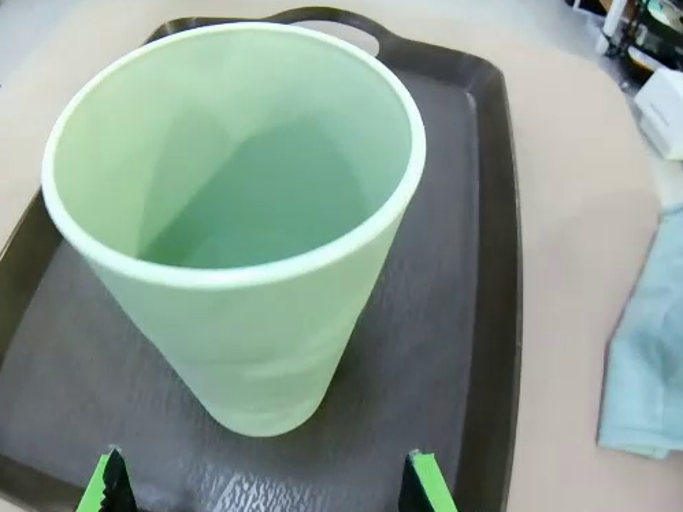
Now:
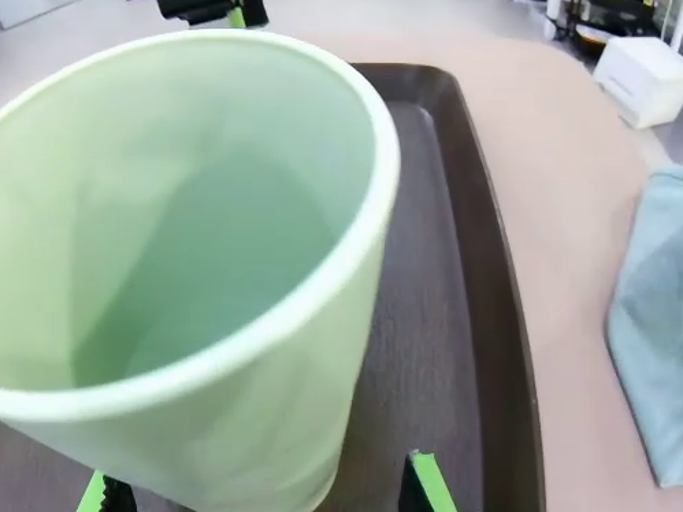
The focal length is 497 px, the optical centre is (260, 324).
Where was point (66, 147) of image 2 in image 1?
[223, 64]
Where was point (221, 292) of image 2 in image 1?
[304, 197]
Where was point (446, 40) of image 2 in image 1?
[501, 38]
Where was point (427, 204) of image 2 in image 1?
[459, 174]
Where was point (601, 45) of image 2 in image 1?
[649, 72]
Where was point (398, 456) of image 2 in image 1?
[403, 368]
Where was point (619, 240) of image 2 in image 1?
[615, 241]
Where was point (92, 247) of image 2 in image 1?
[222, 141]
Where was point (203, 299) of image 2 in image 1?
[289, 200]
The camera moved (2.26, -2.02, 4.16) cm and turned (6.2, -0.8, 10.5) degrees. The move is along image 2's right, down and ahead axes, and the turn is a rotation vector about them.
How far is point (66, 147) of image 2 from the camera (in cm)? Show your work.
Same point in image 1: (223, 64)
Lens distortion: too large to triangulate
Depth by eye ~ 10.4 cm
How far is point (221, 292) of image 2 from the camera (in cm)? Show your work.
Same point in image 1: (304, 197)
Lens distortion: small
Corrected for the turn = (304, 197) rotated by (-6.2, 0.8, -10.5) degrees = (291, 246)
Parallax in x = 291 - 221 = 70 px
Pixels from centre = 291 - 260 = 31 px
Depth = (focal length * move right - pixels from centre * move ahead) / parallax = (497 * 2.26 - 31 * 4.16) / 70 = (1123.22 - 128.96) / 70 = 994.26 / 70 = 14.2 cm
